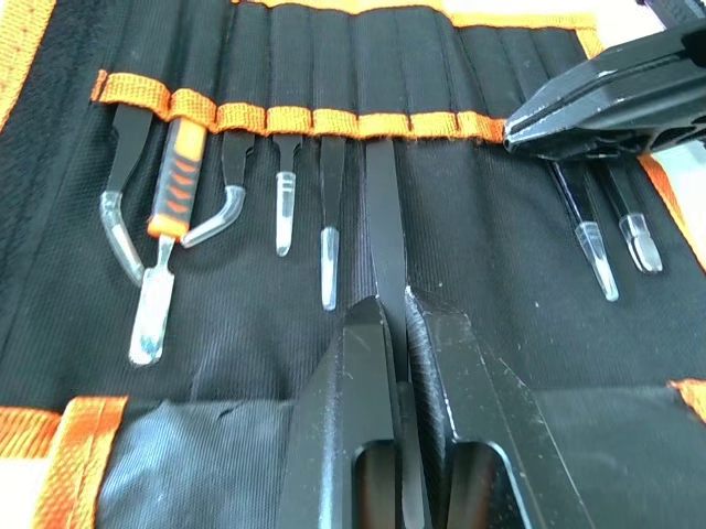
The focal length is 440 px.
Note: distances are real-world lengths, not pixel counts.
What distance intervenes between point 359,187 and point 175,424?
0.084m

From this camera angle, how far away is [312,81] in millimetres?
159

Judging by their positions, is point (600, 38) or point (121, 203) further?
point (600, 38)

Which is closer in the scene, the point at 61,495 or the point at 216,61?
the point at 61,495

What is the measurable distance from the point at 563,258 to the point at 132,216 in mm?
127

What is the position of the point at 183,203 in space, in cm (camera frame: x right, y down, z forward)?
(-4.8, -1.7, 12.3)

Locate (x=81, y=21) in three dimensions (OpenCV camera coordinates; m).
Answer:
(-0.087, -0.077, 0.136)

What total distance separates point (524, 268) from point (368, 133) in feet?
0.216

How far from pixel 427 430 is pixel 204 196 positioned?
0.093 metres

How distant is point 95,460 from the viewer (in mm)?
87

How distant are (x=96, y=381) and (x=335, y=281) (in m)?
0.063

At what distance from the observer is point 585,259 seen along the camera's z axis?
0.445 ft

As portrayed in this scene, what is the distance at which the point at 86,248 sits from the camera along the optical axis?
0.360 feet

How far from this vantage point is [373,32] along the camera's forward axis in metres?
0.170

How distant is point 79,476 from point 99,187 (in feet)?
0.237

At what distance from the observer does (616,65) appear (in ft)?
0.439

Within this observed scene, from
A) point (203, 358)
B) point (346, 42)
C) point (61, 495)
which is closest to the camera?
point (61, 495)

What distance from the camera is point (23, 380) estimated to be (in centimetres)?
9.2

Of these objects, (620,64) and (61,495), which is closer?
(61,495)

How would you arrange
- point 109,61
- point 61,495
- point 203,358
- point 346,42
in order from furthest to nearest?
point 346,42, point 109,61, point 203,358, point 61,495

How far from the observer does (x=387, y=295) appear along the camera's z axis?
10.5cm

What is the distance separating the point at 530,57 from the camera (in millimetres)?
177

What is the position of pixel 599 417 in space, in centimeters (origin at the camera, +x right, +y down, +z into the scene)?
(6.1, 3.8, 10.7)
